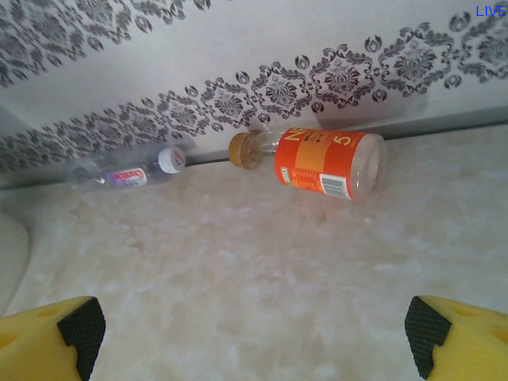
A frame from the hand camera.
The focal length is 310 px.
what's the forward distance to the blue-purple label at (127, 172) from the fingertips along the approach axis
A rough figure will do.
294 mm
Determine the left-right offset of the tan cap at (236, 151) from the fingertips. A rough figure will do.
Left by 18 mm
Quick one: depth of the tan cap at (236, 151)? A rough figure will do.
336 mm
